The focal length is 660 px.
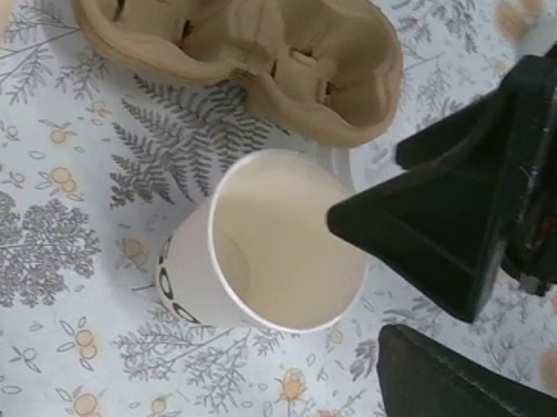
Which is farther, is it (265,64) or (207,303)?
(265,64)

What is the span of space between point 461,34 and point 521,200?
390 mm

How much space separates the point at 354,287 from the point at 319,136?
0.399ft

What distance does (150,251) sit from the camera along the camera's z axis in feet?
1.290

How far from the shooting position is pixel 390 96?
442 millimetres

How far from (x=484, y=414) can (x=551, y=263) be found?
17.0cm

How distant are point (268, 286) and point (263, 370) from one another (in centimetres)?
6.8

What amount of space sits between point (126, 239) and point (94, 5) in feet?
0.438

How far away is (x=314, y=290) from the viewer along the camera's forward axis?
346 mm

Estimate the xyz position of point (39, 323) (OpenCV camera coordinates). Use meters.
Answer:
(-0.133, 0.063, 0.348)

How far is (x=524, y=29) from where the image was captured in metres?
0.626

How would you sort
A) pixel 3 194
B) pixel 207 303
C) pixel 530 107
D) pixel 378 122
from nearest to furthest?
pixel 530 107, pixel 207 303, pixel 3 194, pixel 378 122

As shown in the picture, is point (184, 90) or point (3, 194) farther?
point (184, 90)

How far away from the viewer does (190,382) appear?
1.260 feet

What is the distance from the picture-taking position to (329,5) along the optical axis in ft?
1.444

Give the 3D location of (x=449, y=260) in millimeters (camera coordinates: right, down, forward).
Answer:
(66, 21, 269)

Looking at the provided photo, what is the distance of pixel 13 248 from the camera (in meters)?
0.352

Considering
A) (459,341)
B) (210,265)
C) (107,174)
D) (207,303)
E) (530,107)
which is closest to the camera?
(530,107)

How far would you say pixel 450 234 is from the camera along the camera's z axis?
264 mm

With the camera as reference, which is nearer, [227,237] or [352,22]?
[227,237]

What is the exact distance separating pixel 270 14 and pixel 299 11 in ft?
0.131

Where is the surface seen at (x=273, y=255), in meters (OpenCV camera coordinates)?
(-0.004, 0.027, 0.373)

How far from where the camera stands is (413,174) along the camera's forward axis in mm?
261
